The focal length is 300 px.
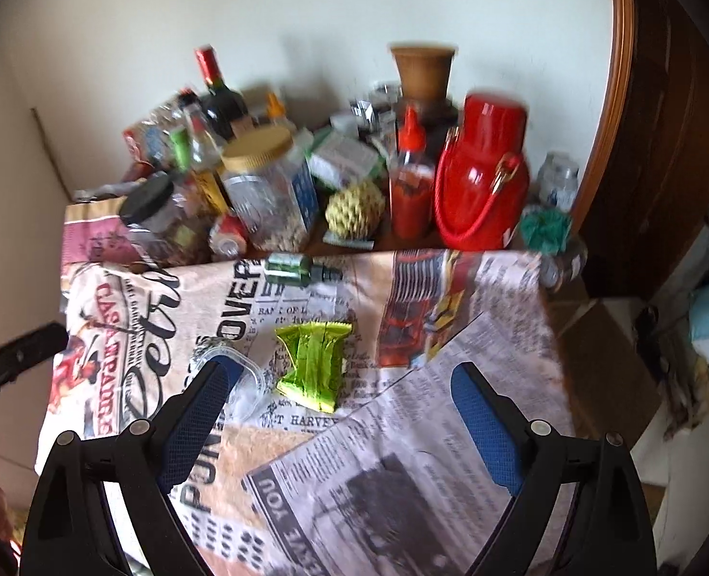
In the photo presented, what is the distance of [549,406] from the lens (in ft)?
0.772

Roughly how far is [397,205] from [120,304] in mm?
437

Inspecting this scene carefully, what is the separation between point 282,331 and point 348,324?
73 millimetres

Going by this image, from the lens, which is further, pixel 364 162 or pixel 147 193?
pixel 364 162

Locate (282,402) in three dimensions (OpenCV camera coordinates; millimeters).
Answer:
(-71, 116, 277)

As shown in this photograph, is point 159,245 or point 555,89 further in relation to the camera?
point 555,89

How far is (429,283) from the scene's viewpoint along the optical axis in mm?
344

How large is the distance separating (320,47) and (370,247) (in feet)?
1.320

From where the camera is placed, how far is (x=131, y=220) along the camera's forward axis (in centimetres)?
28.7

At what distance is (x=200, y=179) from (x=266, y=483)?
1.332 feet

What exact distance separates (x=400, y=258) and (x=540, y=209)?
1.447ft

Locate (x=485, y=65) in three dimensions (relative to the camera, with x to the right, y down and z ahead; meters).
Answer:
(0.264, -0.429, 0.413)

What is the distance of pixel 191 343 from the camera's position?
12.97 inches

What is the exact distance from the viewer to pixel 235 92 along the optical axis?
1.184ft

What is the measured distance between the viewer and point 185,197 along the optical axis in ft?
1.199

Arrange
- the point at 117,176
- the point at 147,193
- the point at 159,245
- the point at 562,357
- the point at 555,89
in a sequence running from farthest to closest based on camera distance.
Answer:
the point at 117,176
the point at 555,89
the point at 159,245
the point at 147,193
the point at 562,357

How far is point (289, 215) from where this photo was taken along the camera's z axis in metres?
0.363

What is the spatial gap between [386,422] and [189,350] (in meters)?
0.250

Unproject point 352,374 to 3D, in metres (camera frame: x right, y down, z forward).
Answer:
(-0.001, 0.087, 0.289)

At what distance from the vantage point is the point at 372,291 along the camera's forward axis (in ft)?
1.136

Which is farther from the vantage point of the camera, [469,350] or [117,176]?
[117,176]

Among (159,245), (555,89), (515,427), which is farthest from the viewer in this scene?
(555,89)

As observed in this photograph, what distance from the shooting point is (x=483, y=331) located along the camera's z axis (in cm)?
29.8
